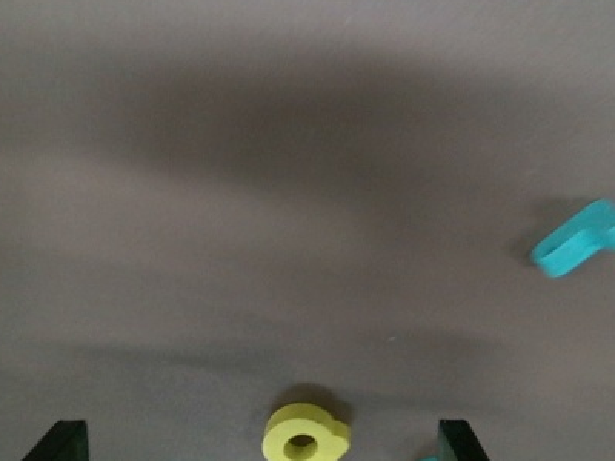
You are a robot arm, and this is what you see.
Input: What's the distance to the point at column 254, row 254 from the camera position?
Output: roughly 176 millimeters
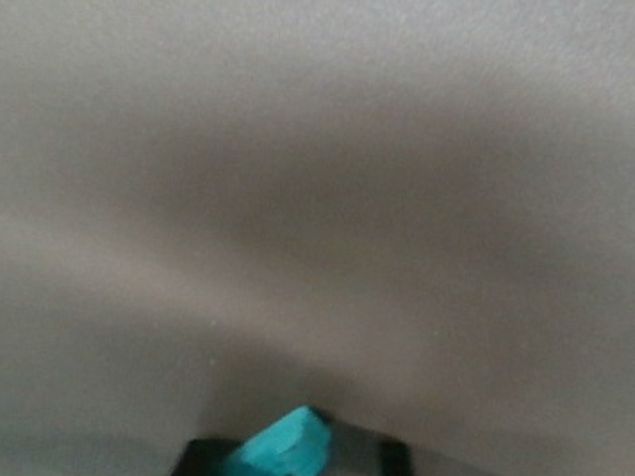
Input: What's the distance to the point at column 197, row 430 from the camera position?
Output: roughly 158 millimeters
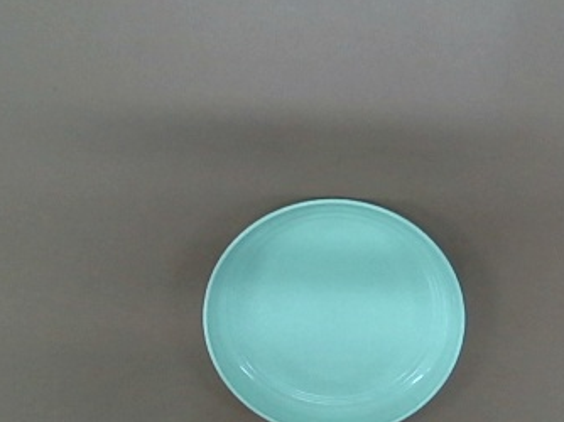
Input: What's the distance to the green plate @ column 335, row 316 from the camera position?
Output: roughly 518 millimeters
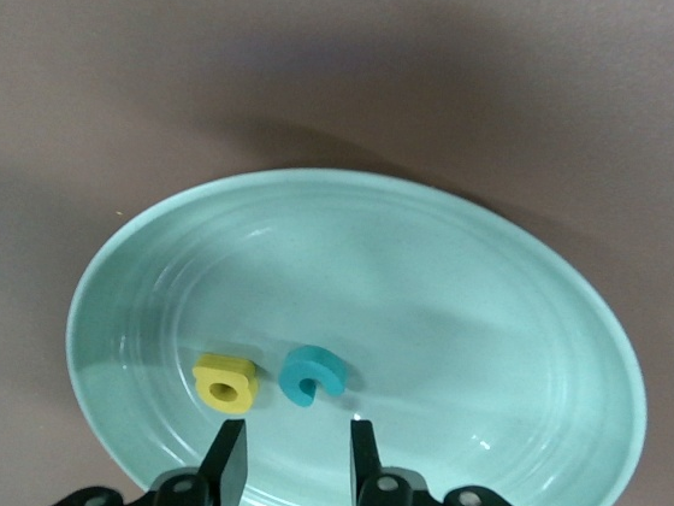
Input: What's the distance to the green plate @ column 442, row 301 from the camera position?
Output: roughly 156 millimeters
